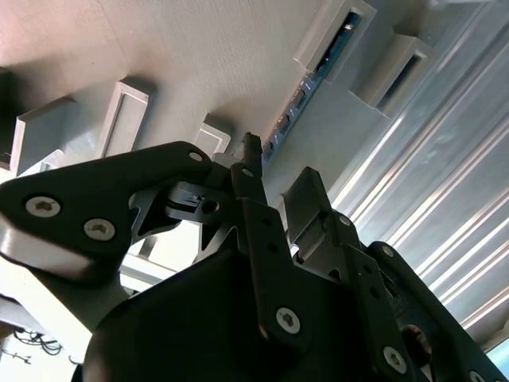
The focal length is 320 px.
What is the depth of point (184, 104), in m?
0.17
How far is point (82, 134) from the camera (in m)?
0.18
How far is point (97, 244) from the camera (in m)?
0.07
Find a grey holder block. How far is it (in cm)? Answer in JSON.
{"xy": [407, 59], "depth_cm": 14.2}
